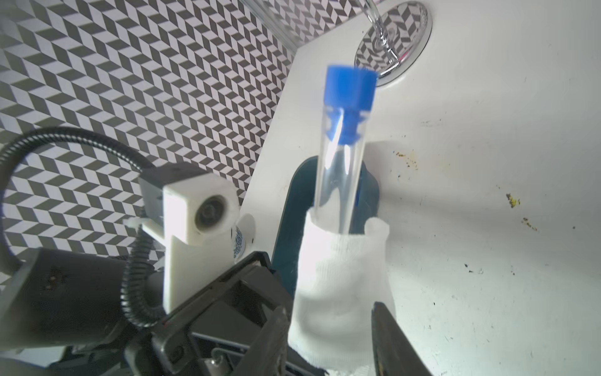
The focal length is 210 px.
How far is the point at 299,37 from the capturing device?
668 millimetres

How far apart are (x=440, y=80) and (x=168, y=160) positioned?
2.003 ft

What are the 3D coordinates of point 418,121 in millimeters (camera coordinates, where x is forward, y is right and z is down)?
(316, 157, -106)

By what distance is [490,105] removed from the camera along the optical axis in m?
0.256

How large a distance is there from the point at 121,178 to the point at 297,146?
421 millimetres

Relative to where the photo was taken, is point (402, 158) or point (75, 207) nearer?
point (402, 158)

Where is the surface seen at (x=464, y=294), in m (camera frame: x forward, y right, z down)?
(0.220, 0.157, 0.096)

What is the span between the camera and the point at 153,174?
4.37 inches

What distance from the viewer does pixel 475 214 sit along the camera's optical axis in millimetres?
234

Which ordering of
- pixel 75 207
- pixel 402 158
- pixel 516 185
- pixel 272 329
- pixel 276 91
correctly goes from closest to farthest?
pixel 272 329 → pixel 516 185 → pixel 402 158 → pixel 75 207 → pixel 276 91

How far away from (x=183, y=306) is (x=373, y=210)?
0.811 feet

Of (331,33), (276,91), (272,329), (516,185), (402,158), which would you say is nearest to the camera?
(272,329)

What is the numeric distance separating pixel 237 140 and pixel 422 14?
0.525 meters

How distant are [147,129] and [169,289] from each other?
535 mm

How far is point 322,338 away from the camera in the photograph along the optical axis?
0.313 feet

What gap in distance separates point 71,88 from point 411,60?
647 millimetres

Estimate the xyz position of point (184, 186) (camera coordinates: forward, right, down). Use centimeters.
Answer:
(10.5, -6.5, -0.4)

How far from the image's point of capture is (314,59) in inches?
23.58

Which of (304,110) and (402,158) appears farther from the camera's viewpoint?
(304,110)

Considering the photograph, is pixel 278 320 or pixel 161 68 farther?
pixel 161 68

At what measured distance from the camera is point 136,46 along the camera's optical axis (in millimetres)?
463

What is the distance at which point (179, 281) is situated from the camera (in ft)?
0.397

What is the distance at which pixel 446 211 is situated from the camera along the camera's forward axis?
0.254m
